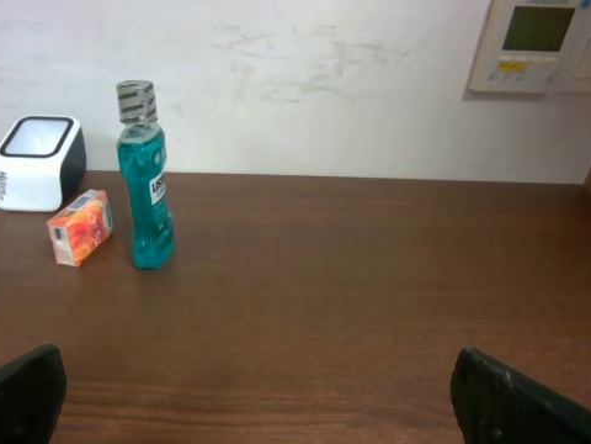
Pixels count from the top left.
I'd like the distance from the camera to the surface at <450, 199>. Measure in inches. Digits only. 23.9
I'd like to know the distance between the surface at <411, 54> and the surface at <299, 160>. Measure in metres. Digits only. 0.214
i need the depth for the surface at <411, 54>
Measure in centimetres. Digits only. 56.3
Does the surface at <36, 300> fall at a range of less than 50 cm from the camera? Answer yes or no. yes
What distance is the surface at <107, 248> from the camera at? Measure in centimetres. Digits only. 41.8
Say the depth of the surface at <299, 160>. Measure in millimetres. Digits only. 628
